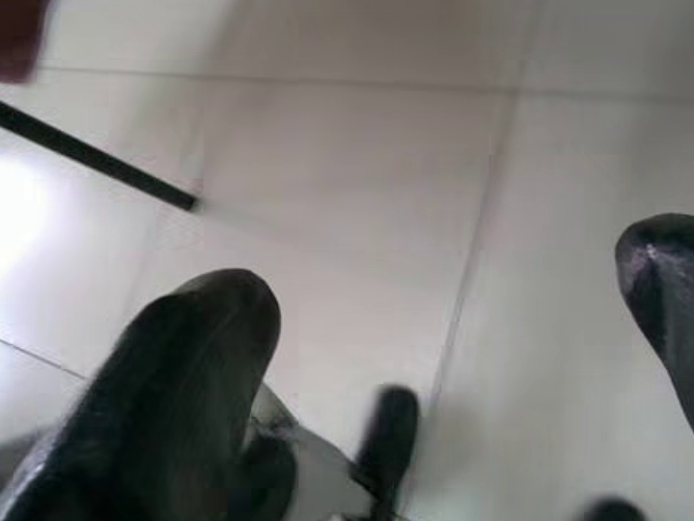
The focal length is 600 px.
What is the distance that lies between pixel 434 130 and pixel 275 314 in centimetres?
75.9

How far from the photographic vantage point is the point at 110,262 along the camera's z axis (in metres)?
1.044

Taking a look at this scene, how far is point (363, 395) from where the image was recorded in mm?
744

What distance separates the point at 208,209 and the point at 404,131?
0.341 m

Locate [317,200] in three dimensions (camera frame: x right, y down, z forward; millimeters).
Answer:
(-42, -88, 877)

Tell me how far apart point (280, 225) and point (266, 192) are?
67 mm

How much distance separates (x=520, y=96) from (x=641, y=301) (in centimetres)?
76.3

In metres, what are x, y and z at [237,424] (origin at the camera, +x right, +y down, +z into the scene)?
(-0.015, 0.023, 0.087)

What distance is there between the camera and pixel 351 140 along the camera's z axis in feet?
2.908

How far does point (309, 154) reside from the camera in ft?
2.992

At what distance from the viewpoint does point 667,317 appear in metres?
0.085

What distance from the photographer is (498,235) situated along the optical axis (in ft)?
2.402

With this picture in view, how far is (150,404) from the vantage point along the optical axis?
66 millimetres

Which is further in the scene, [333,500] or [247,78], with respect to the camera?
[247,78]

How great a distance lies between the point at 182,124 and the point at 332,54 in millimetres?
309

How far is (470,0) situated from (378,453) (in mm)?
647

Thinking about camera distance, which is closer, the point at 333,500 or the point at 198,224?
the point at 333,500

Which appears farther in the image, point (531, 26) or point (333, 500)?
point (531, 26)

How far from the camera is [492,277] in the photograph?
0.717 metres

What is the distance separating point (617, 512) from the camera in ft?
1.910

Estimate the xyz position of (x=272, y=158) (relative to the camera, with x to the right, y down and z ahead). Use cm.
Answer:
(-11.5, -16.0, 94.5)
